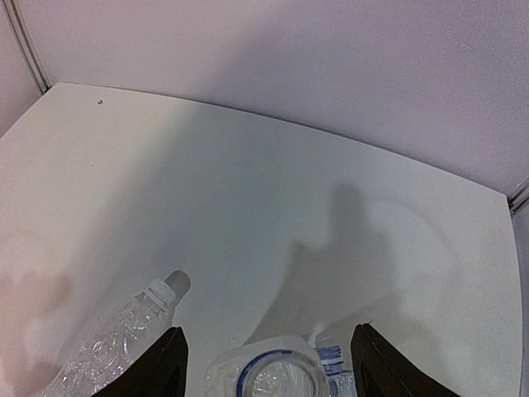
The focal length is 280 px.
How much more must the gripper move forward for its fingers to be level with the bottle near x=135, y=324? (Unit: cm) Write numbers in words. Answer: Thirteen centimetres.
The bottle near x=135, y=324, relative to the gripper: left side or right side? Answer: Left.
